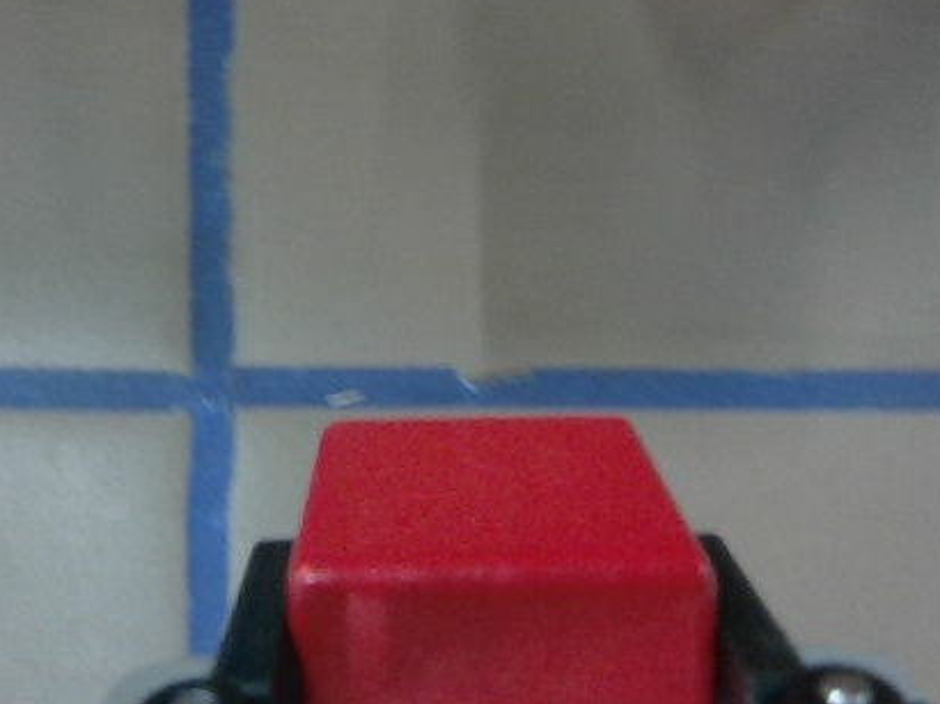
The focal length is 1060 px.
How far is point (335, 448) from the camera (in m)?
0.156
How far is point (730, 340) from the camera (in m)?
0.237
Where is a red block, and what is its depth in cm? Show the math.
Location: (505, 590)
Endpoints: (290, 589), (714, 589)
Span in the image = 714 − 290 = 424 px
Real span ≈ 5.0 cm
Depth = focal length × real span ÷ span in the image = 1060 × 5.0 ÷ 424 = 12.5 cm
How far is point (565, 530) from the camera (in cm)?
13.2
